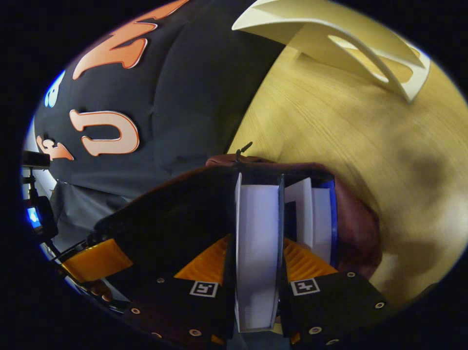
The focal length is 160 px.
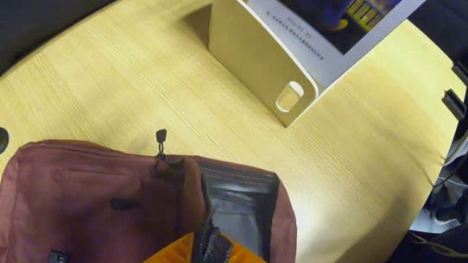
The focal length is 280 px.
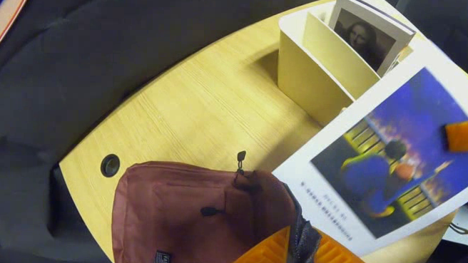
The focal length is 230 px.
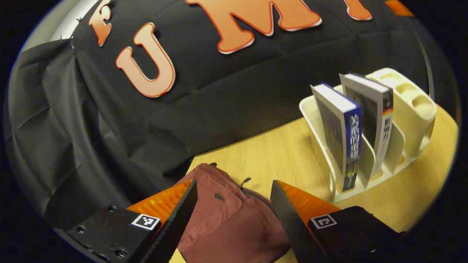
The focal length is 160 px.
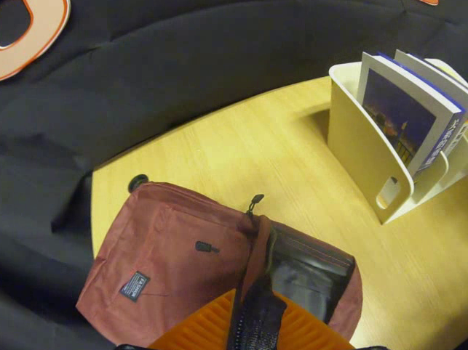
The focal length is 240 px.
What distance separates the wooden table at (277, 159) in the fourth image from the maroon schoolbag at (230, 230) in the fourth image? around 11.7 inches
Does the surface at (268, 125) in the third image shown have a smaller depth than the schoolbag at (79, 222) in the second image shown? no
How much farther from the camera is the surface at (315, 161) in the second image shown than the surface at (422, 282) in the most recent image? 8.0 inches
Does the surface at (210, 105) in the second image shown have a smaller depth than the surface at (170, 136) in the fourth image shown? yes
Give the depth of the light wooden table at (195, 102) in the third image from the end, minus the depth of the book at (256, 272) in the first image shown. 16.3 inches
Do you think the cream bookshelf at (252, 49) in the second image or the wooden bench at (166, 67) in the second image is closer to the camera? the cream bookshelf
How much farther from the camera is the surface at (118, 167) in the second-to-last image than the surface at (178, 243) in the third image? 13.9 inches
